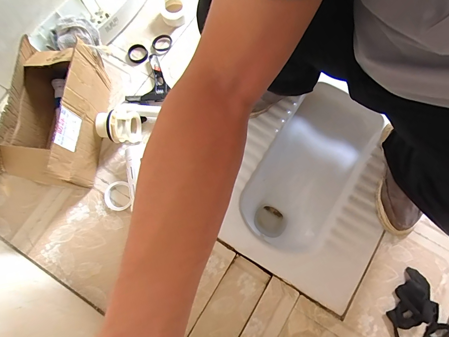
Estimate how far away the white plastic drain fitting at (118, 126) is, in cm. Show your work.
Opposite edges: (94, 126), (141, 126)
Real span ~ 11.7 cm
Apparent span = 141 - 94 = 47 px
Focal length ~ 260 px
Depth = focal length * real span / apparent span = 260 * 11.7 / 47 = 64.7 cm
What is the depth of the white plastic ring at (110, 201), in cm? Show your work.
Opposite edges: (118, 181), (118, 211)
Real span ~ 7.5 cm
Apparent span = 211 - 181 = 30 px
Depth = focal length * real span / apparent span = 260 * 7.5 / 30 = 65.0 cm
